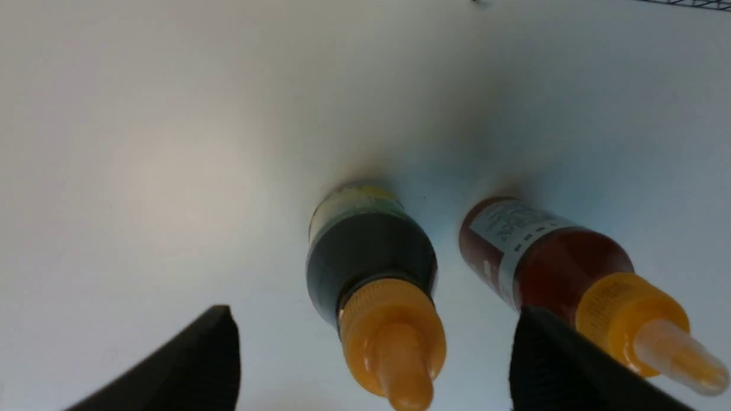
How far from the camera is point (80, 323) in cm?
30.1

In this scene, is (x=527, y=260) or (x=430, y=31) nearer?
(x=527, y=260)

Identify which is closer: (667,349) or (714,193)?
(667,349)

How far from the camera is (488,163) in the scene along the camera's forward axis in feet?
1.00

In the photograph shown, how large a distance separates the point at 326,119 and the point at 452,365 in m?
0.17

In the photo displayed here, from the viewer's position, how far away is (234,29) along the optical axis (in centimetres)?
28.2

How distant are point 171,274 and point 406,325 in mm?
192

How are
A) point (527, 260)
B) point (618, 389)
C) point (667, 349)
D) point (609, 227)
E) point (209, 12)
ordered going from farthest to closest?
point (609, 227)
point (209, 12)
point (527, 260)
point (667, 349)
point (618, 389)

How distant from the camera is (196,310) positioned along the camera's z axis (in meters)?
0.31

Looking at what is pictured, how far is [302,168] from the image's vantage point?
0.974 feet

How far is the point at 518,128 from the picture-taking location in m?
0.30

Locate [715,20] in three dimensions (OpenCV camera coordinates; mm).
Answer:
(199, -105, 305)

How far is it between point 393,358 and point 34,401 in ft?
0.87

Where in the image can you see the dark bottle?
(364, 251)

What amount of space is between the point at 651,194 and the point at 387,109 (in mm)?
165

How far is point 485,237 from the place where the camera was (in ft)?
0.90

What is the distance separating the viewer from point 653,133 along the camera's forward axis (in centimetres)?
31.2

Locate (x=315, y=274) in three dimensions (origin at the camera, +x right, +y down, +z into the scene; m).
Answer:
(-0.020, 0.028, 0.213)
